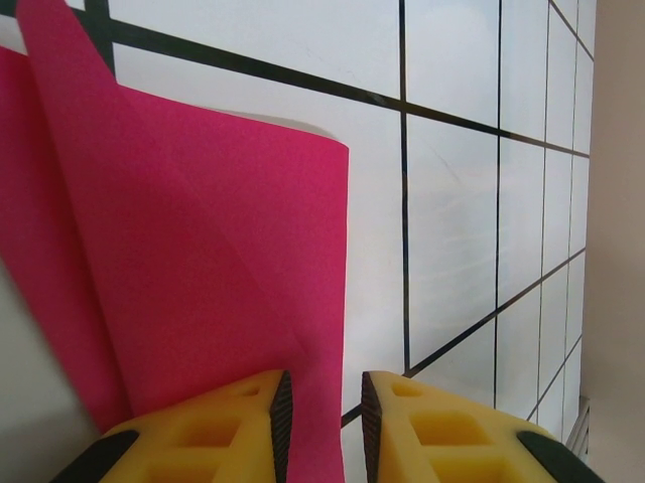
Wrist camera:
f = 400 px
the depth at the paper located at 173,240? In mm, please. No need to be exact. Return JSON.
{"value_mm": 74}
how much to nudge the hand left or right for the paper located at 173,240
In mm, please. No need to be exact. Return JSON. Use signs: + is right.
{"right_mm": -29}
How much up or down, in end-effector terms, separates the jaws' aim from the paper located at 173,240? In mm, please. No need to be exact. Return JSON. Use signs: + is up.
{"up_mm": 40}
